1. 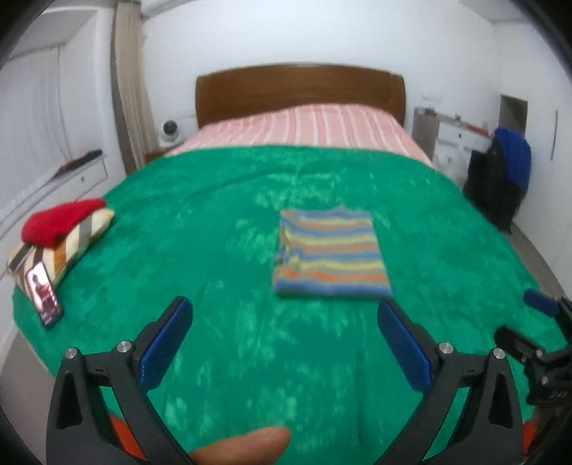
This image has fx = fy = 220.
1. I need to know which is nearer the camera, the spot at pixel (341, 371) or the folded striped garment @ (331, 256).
spot at pixel (341, 371)
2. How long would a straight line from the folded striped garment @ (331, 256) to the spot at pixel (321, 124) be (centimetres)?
125.6
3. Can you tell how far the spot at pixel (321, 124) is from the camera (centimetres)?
135.6
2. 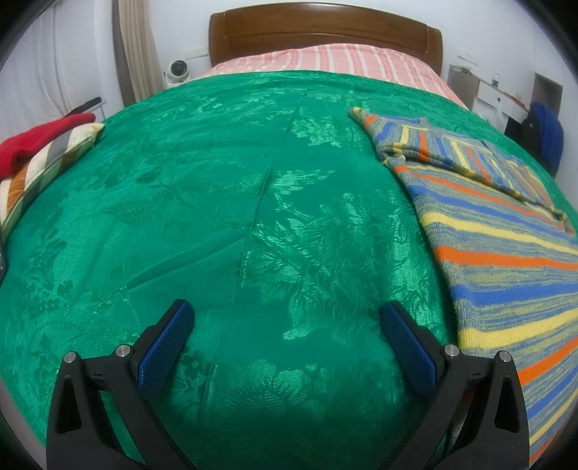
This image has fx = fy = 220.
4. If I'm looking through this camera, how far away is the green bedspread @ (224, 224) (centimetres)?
12.9
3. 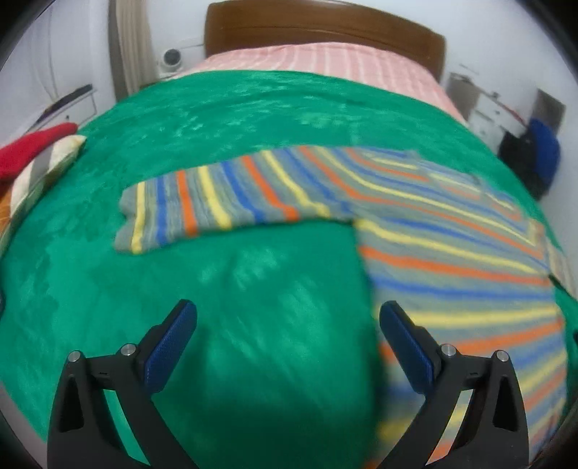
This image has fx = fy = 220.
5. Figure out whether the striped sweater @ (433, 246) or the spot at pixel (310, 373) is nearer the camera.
spot at pixel (310, 373)
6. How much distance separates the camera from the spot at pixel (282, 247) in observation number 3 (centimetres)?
18.2
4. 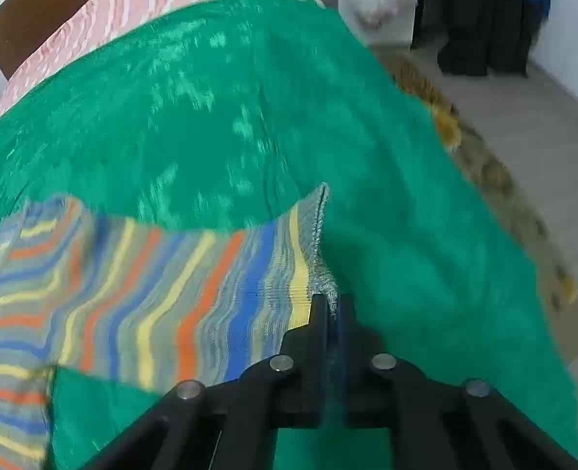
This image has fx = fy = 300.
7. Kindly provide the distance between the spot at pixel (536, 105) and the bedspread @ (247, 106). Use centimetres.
162.0
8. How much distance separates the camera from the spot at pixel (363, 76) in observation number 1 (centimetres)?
140.4
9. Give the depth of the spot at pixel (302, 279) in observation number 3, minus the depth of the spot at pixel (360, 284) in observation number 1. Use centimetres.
-17.5
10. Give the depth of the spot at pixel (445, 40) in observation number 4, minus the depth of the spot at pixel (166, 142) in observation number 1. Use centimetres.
-51.9
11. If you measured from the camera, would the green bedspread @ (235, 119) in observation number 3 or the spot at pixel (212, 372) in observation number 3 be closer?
spot at pixel (212, 372) in observation number 3
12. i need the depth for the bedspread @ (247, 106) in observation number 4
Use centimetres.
28.2
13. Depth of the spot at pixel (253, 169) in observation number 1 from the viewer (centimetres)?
81.0
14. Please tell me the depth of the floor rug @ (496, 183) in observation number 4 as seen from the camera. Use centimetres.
84.2
